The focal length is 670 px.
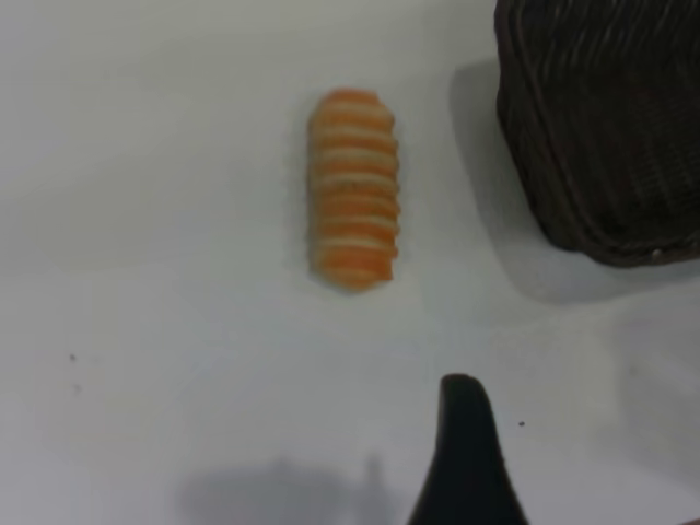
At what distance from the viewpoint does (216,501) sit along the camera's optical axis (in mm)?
423

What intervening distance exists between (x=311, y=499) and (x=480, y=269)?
19.5 centimetres

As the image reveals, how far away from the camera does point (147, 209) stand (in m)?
0.475

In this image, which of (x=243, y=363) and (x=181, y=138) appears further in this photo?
(x=181, y=138)

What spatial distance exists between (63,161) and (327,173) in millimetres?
190

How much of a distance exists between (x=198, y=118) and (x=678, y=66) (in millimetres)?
377

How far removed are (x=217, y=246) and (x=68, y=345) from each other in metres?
0.116

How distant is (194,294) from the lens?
1.509 ft

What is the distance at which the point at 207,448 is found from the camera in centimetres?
43.2

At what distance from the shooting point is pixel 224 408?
0.440m

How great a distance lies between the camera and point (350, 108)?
1.553 feet

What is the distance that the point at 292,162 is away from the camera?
494 millimetres

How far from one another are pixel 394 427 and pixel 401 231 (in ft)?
0.455

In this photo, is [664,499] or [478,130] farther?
[478,130]

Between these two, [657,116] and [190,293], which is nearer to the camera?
[190,293]

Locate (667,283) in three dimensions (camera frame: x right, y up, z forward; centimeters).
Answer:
(22.4, -0.9, 48.8)

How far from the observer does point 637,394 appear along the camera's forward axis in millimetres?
463

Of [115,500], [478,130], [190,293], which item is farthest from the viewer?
[478,130]

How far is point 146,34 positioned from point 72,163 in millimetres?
117

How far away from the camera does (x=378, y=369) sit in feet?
1.492

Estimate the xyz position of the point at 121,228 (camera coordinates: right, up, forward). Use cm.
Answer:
(-16.4, 3.0, 47.0)

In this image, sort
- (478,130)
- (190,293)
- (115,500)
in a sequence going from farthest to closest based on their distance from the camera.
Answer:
(478,130), (190,293), (115,500)

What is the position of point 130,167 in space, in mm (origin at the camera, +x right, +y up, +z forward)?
(-162, 74, 483)
